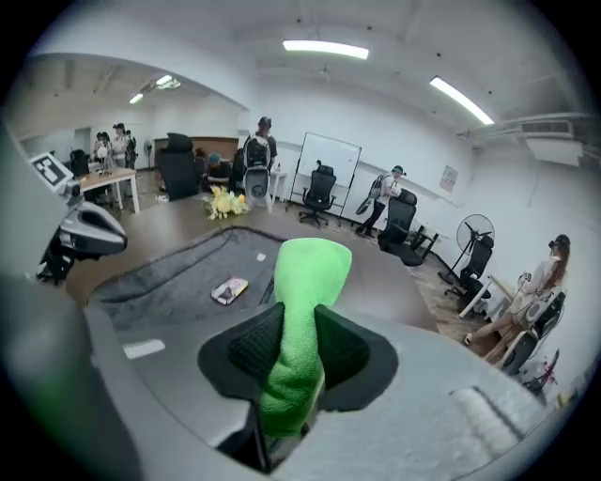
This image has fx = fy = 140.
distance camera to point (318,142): 2.55 metres
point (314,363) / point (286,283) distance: 0.07 metres
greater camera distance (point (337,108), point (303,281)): point (337,108)
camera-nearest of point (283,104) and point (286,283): point (286,283)
